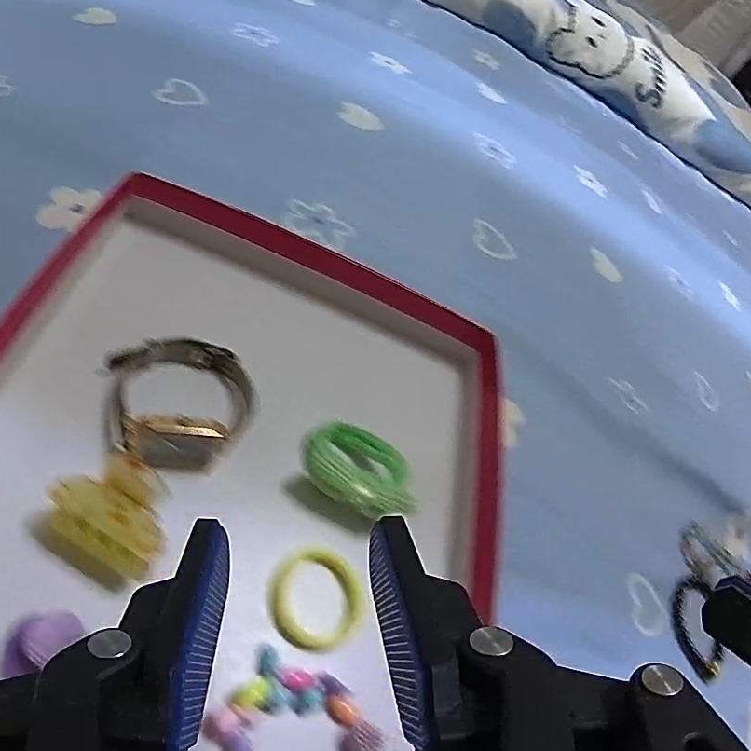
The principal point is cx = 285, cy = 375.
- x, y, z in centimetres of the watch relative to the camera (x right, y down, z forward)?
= (-4.7, 2.1, 21.4)
